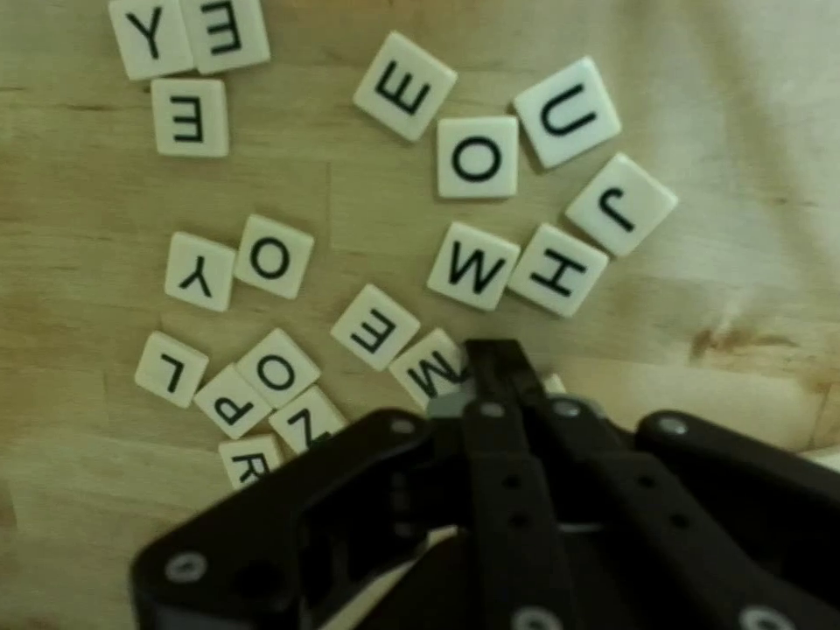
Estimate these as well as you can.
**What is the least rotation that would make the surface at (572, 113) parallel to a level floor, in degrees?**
0

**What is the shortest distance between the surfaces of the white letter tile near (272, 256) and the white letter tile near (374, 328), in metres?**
0.014

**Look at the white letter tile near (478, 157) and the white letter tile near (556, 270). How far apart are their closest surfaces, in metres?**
0.011

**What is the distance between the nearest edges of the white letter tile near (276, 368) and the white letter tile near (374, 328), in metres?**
0.011

